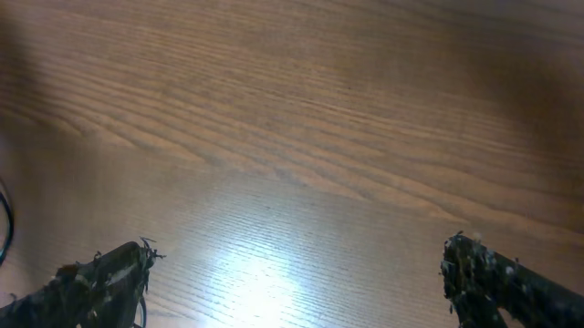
Quick one: depth of the spot at column 496, row 223?
Answer:
Maybe 12 inches.
What's the distance from my viewpoint to the spot at column 210, row 24?
Answer:
Looks like 13 inches.
what depth is the spot at column 139, row 46 at
Answer:
Roughly 14 inches.
Depth of the spot at column 127, row 67 from the viewer?
Answer:
Looks like 14 inches.
